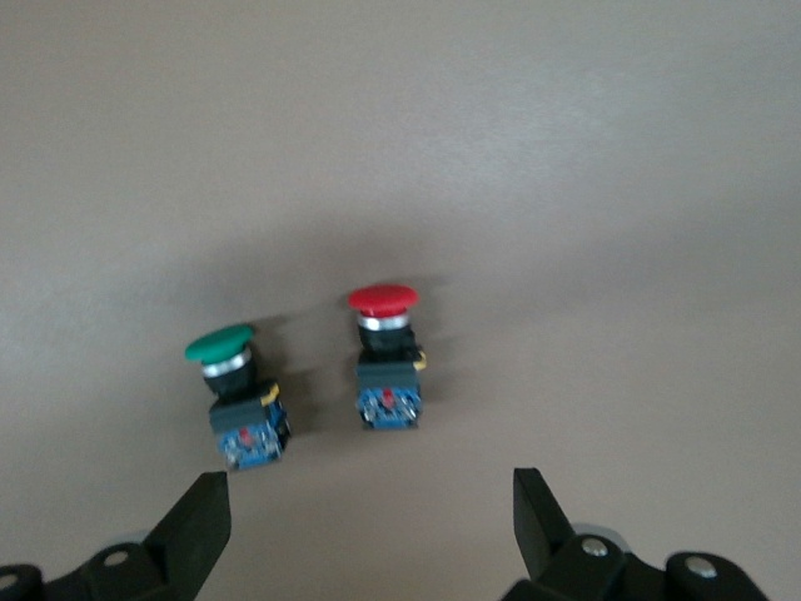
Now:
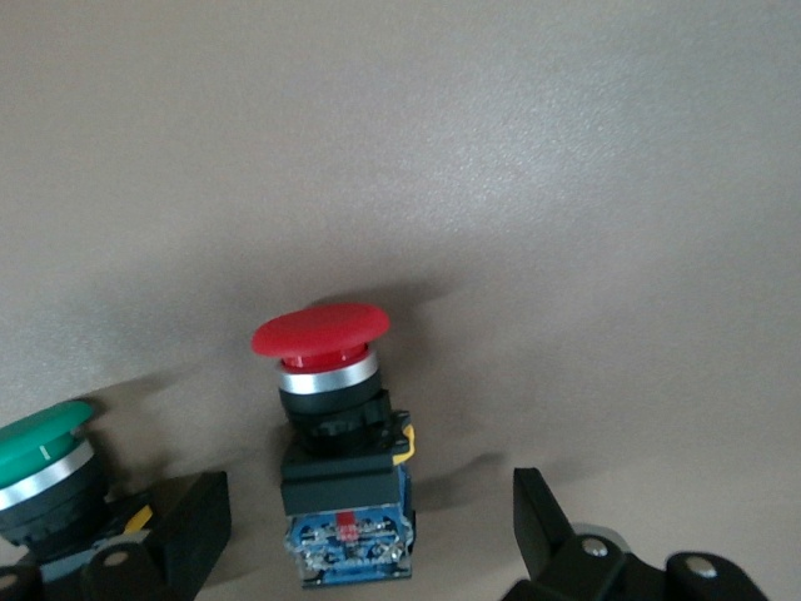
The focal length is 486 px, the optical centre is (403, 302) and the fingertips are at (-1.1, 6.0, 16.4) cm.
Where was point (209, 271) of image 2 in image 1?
[313, 243]
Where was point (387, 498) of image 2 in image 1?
[409, 385]
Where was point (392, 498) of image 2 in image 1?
[412, 386]
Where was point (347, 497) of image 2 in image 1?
[388, 383]
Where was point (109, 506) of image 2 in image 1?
[256, 385]
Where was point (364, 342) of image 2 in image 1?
[404, 307]
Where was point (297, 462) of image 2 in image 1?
[363, 363]
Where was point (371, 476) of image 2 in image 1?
[402, 374]
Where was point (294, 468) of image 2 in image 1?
[361, 366]
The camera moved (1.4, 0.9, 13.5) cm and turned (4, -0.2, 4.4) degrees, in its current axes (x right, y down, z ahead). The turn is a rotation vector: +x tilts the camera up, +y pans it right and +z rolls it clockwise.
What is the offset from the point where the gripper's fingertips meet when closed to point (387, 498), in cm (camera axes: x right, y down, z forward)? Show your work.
In image 1: (409, 385)
Lens distortion: small
Corrected for the turn = (409, 385) rotated by (-4, 0.2, -4.4) degrees = (419, 420)
Disparity in y = 420 - 498 = -78 px
Pixels from centre = 420 - 302 = 118 px
Depth = (focal length · move down - pixels from centre · move ahead) / disparity = (486 · 0.9 - 118 · 13.5) / (-78) = (437.4 - 1593) / (-78) = -1155.6 / (-78) = 14.8 cm
Right of the camera = (x - centre x) · depth / focal length = (387 - 403) · 14.8 / 486 = -0.5 cm
Down from the camera = (y - centre y) · depth / focal length = (498 - 302) · 14.8 / 486 = 6.0 cm
Offset = (right, down, depth) - fingertips = (-0.5, 6.0, 14.8) - (-1.1, 6.0, 16.4) = (0.6, 0.0, -1.6) cm
Would the fingertips close on that exact spot? yes
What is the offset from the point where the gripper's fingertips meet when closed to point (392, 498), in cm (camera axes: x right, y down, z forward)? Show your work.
In image 1: (412, 386)
Lens distortion: small
Corrected for the turn = (412, 386) rotated by (-4, 0.2, -4.4) degrees = (422, 420)
Disparity in y = 420 - 498 = -78 px
Pixels from centre = 420 - 302 = 118 px
Depth = (focal length · move down - pixels from centre · move ahead) / disparity = (486 · 0.9 - 118 · 13.5) / (-78) = (437.4 - 1593) / (-78) = -1155.6 / (-78) = 14.8 cm
Right of the camera = (x - centre x) · depth / focal length = (392 - 403) · 14.8 / 486 = -0.3 cm
Down from the camera = (y - centre y) · depth / focal length = (498 - 302) · 14.8 / 486 = 6.0 cm
Offset = (right, down, depth) - fingertips = (-0.3, 6.0, 14.8) - (-1.1, 6.0, 16.4) = (0.8, 0.0, -1.6) cm
Would the fingertips close on that exact spot? yes
